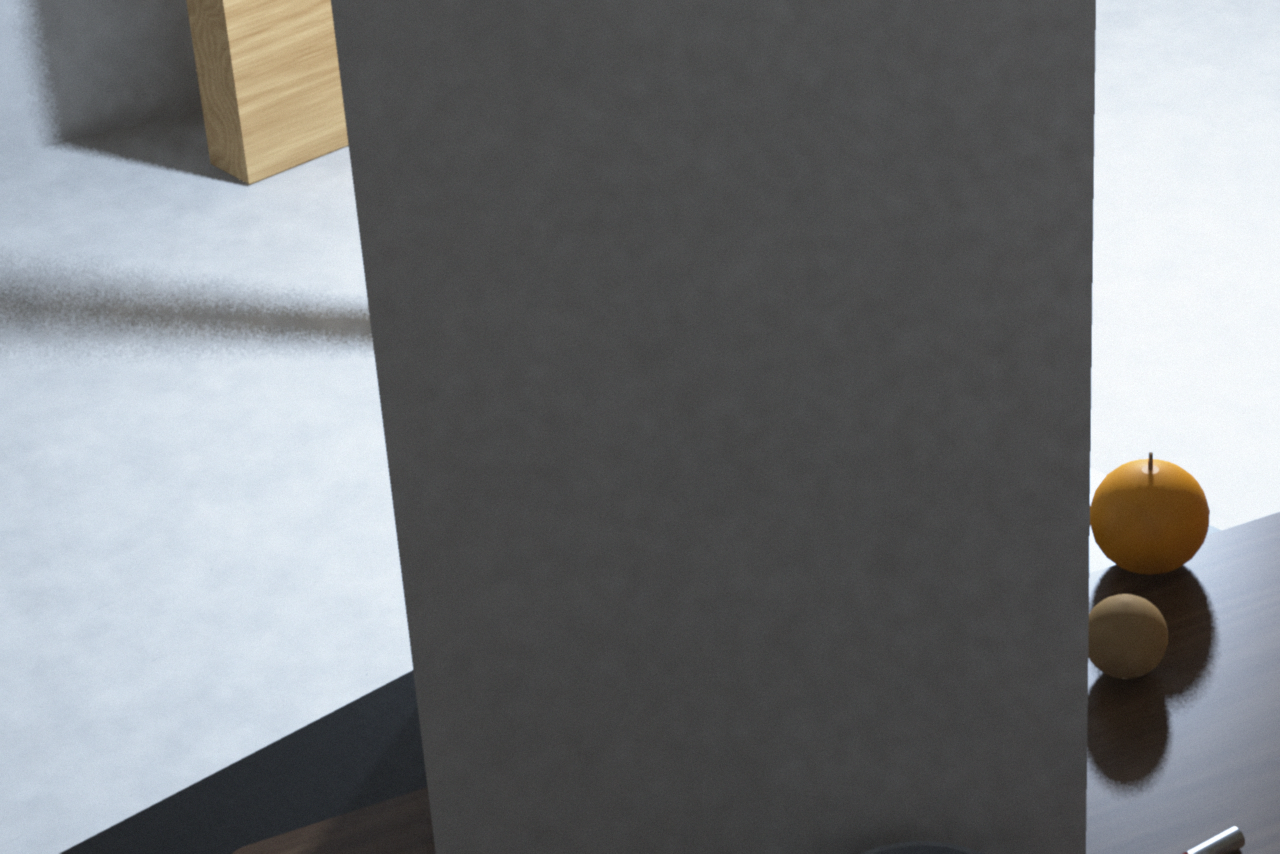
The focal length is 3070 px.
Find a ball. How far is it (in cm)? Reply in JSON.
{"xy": [1126, 636], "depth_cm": 153.4}
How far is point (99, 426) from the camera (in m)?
3.158
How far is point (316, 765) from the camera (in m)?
1.545
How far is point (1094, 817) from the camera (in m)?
1.465
